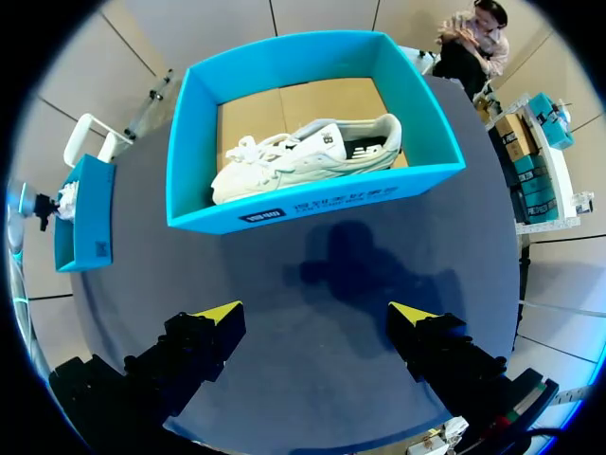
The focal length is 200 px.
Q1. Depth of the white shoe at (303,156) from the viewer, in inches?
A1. Close to 8.5 inches.

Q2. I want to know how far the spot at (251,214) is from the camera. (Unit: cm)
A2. The camera is 23.3 centimetres from the spot at (251,214).

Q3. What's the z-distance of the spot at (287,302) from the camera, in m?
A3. About 0.317 metres from the camera.

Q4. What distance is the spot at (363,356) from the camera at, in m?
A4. The spot at (363,356) sits about 0.306 metres away.

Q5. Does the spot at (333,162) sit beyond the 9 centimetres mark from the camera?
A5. Yes.

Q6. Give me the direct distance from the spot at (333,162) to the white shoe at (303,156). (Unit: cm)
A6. About 3.5 centimetres, straight-line.

